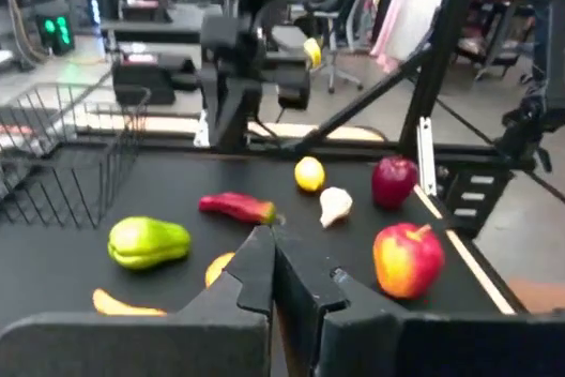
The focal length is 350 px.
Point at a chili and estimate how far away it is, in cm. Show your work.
Position in the image: (235, 209)
Edges: (202, 197), (274, 216)
Apparent span = √((274 - 202)² + (216 - 197)²) = 74 px
Physical span ≈ 12.0 cm
Distance = focal length · physical span / apparent span = 350 · 12.0 / 74 = 56.8 cm
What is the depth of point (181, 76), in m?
0.437
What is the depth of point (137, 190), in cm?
60.4
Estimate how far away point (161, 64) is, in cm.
42.7
